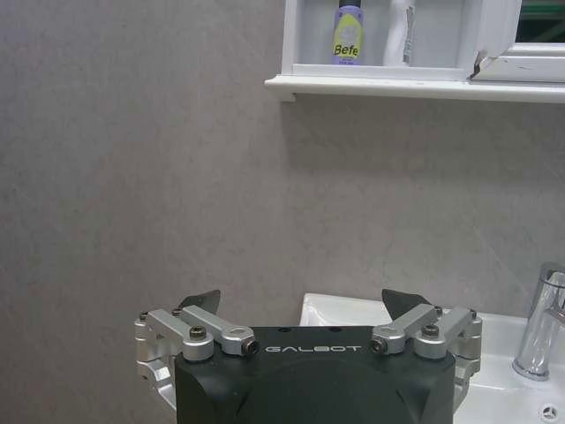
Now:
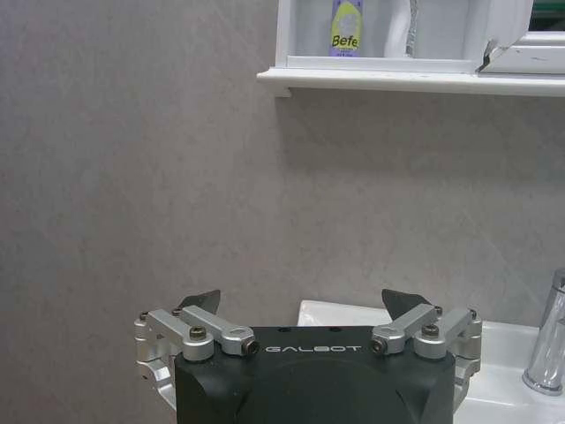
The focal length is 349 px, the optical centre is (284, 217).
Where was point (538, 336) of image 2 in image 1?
[527, 327]
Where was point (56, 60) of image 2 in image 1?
[72, 66]
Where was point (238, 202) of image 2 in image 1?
[245, 201]
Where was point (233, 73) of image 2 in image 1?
[241, 79]
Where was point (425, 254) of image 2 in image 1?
[421, 250]
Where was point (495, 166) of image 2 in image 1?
[487, 167]
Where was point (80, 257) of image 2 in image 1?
[93, 253]
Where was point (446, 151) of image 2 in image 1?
[441, 153]
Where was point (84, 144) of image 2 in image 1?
[98, 145]
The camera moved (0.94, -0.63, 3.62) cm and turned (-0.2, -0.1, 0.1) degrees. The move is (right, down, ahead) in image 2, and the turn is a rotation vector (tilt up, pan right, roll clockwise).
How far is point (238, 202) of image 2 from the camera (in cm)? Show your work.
Match in image 1: (245, 201)
Lens distortion: small
With the camera's turn undone = (245, 201) rotated by (0.2, 0.1, -0.1) degrees = (246, 200)
Parallax in x = 246 - 238 = 8 px, too small to triangulate
Depth ≈ 63.9 cm
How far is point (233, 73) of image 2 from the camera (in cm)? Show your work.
Match in image 1: (241, 79)
Lens distortion: small
With the camera's turn undone = (241, 79) rotated by (0.2, 0.1, -0.1) degrees = (241, 78)
Parallax in x = 241 - 233 = 8 px, too small to triangulate
Depth ≈ 60.0 cm
